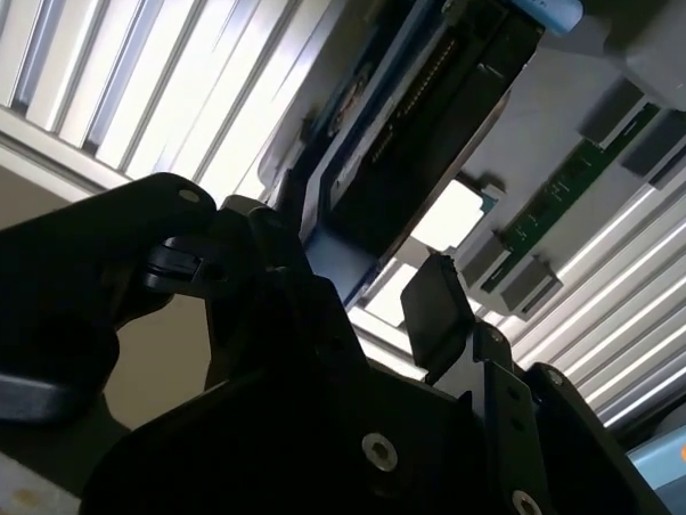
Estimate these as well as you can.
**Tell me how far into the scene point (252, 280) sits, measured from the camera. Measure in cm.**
10.2

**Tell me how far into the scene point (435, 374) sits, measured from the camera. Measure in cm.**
12.4

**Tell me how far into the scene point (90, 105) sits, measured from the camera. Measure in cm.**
26.4

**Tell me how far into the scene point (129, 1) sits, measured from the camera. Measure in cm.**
23.4

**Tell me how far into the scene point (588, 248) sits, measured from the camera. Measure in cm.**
30.3

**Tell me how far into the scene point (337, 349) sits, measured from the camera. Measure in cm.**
8.1

